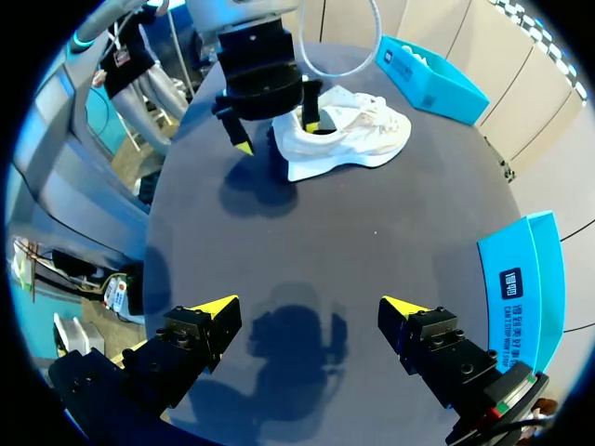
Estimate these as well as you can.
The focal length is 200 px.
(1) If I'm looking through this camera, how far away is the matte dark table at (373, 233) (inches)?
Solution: 11.5 inches
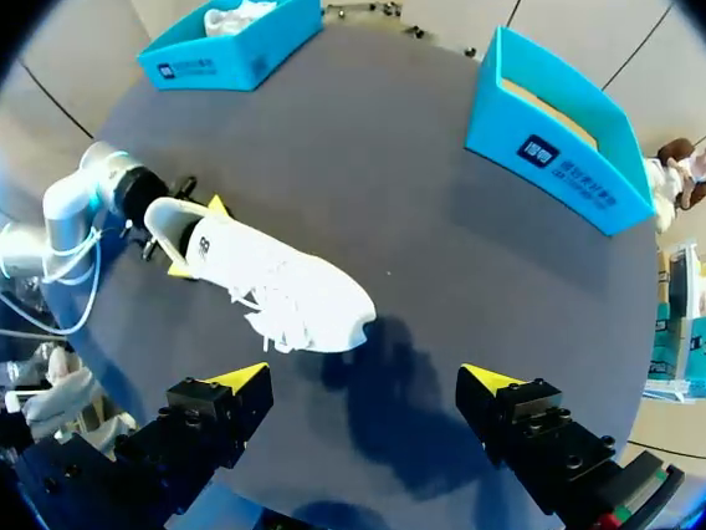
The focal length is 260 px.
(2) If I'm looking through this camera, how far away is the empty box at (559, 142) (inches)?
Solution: 9.9 inches
